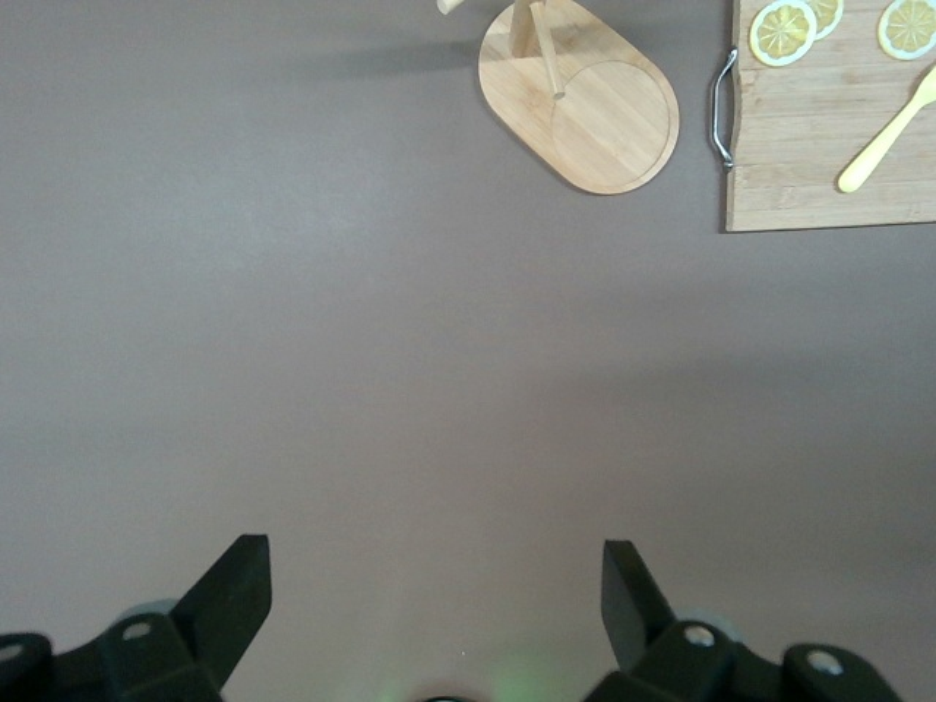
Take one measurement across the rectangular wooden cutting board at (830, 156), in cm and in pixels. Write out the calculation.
Physical span ≈ 18.1 cm
Edges: (830, 34), (830, 225)
Span in the image = 225 − 34 = 191 px
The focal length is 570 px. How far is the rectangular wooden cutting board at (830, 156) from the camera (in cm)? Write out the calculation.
Distance = focal length × physical span ÷ span in the image = 570 × 18.1 ÷ 191 = 54.0 cm
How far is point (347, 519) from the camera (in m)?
0.653
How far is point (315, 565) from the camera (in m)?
0.664
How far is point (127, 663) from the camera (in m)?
0.099
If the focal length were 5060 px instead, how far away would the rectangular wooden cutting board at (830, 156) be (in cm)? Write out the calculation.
Distance = focal length × physical span ÷ span in the image = 5060 × 18.1 ÷ 191 = 479.5 cm
